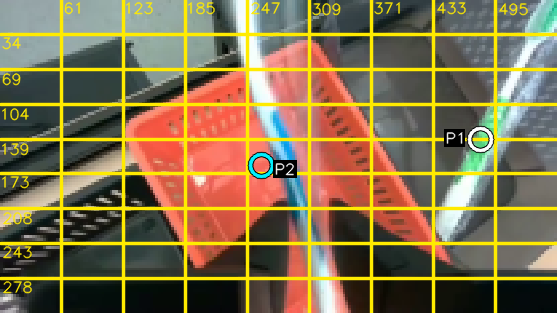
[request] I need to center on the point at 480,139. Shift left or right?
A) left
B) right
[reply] B) right
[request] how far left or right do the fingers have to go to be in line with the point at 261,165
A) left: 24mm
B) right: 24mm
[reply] A) left: 24mm
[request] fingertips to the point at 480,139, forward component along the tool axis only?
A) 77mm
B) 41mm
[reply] A) 77mm
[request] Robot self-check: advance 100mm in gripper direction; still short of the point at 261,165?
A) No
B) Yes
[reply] A) No
